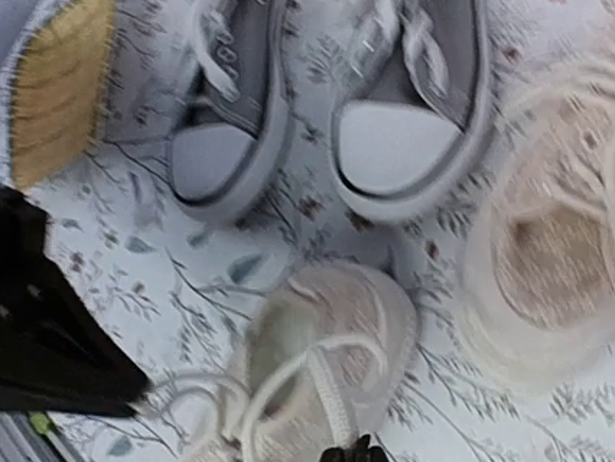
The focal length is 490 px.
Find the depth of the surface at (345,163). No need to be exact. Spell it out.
two hundred sixty millimetres
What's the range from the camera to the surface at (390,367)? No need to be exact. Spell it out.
two hundred thirty-five millimetres
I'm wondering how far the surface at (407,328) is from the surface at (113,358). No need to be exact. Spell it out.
one hundred forty-five millimetres
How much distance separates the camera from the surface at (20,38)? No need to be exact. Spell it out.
five hundred forty-nine millimetres
